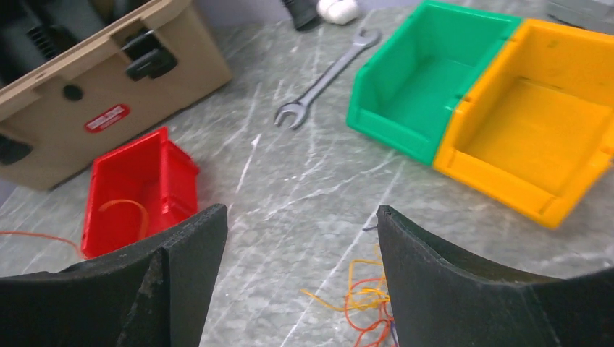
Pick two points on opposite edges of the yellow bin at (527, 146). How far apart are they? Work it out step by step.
Actual span ~ 18.4 cm
Opposite edges: (499, 200), (588, 31)
Span in pixels = sqrt((588 - 499)**2 + (200 - 31)**2) = 191 px
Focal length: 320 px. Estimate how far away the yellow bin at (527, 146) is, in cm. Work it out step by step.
Distance from the camera = focal length * actual span / span in pixels = 320 * 18.4 / 191 = 30.8 cm
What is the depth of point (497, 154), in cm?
34.6
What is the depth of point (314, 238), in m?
0.366
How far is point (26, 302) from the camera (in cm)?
4.7
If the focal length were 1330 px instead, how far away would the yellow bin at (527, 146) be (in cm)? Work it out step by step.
Distance from the camera = focal length * actual span / span in pixels = 1330 * 18.4 / 191 = 128.1 cm
